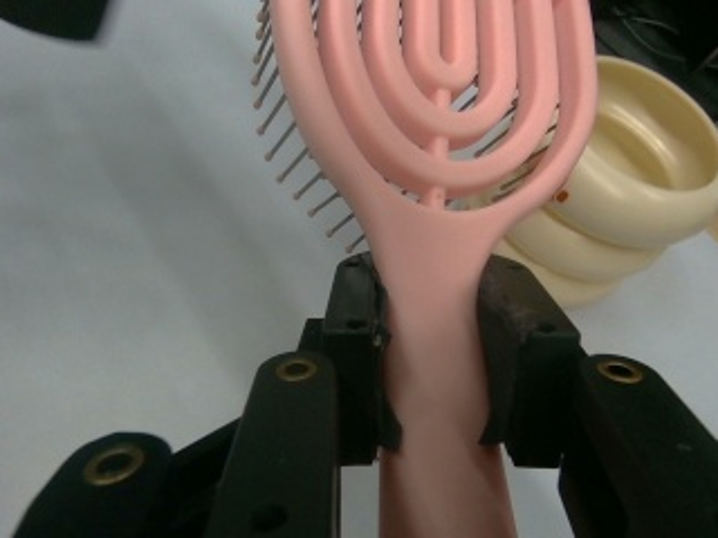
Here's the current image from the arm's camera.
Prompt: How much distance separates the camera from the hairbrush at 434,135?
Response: 93 mm

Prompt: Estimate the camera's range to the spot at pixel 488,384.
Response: 86 mm

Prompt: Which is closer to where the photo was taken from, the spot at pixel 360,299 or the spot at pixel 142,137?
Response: The spot at pixel 360,299

